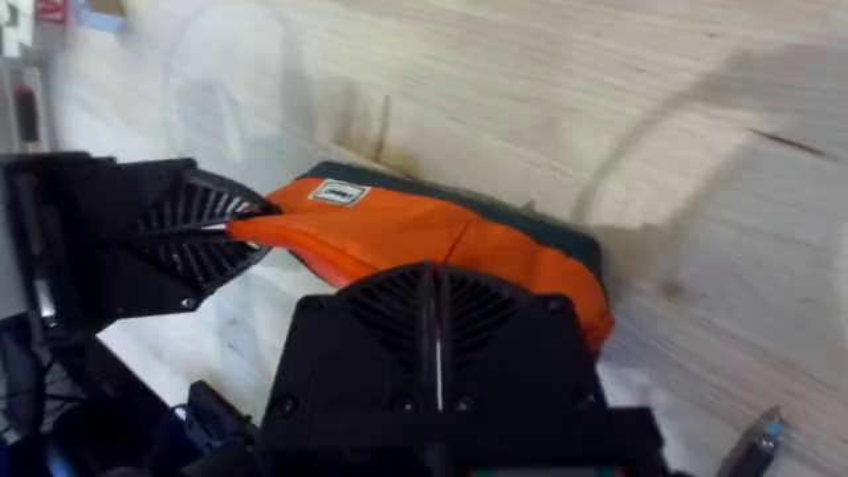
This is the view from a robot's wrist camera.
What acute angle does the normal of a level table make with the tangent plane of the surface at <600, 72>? 90 deg
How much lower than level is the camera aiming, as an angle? 56 deg
